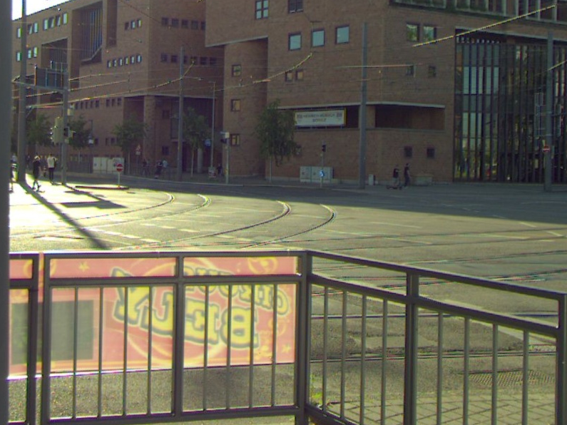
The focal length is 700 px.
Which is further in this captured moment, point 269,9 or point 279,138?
point 269,9

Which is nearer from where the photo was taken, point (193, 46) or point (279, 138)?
point (279, 138)

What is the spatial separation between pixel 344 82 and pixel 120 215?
152ft

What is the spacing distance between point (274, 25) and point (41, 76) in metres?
31.9

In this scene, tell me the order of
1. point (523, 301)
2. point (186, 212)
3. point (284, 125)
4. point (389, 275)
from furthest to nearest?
point (284, 125), point (186, 212), point (389, 275), point (523, 301)

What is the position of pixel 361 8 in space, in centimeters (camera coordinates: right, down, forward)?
(628, -1635, 5977)

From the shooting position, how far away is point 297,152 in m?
64.6

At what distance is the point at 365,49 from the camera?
59742 millimetres

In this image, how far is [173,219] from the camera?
54.4ft

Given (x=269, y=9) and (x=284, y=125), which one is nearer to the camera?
(x=284, y=125)

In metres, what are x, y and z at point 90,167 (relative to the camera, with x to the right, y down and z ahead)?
(-15.45, -3.38, 54.76)

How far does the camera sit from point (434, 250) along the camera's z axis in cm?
1294

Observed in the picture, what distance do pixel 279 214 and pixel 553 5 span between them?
63.5 meters

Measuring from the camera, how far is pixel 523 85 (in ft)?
213

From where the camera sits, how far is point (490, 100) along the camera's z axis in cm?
6467

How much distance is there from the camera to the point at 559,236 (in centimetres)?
1615

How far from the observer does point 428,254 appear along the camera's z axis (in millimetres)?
12479

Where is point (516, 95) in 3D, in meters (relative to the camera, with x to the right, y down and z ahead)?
(19.51, -9.84, 65.02)

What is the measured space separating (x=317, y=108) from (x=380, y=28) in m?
8.54

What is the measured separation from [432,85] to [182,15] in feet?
94.7

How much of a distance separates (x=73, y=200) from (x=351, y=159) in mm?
41339

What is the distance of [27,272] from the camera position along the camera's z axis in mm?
8662

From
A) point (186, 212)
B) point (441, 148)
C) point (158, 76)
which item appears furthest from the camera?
point (158, 76)
